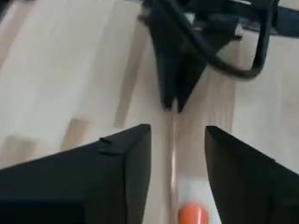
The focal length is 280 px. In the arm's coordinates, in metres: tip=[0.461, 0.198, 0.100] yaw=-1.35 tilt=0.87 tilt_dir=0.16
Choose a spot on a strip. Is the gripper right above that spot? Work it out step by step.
Strip: pixel (174, 148)
Spot straight below the gripper: (153, 189)
Gap right in the image ≈ 0.017 m
Gap up in the image ≈ 0.032 m
Image right, in the arm's axes = (cos(yaw), sin(yaw)) = (cos(-1.35), sin(-1.35)) = (0.219, -0.976)
Image up, in the arm's axes = (-sin(yaw), cos(yaw)) = (0.976, 0.219)
Move = gap right * image right + gap up * image up = 0.017 * (0.219, -0.976) + 0.032 * (0.976, 0.219) = (0.035, -0.010) m
New position = tip + move = (0.461, 0.198) + (0.035, -0.010) = (0.496, 0.188) m
Distance to move = sqrt(0.035^2 + (-0.010)^2) = 0.036 m
Lined up (within 0.02 m)? 0.036 >= 0.02, so no
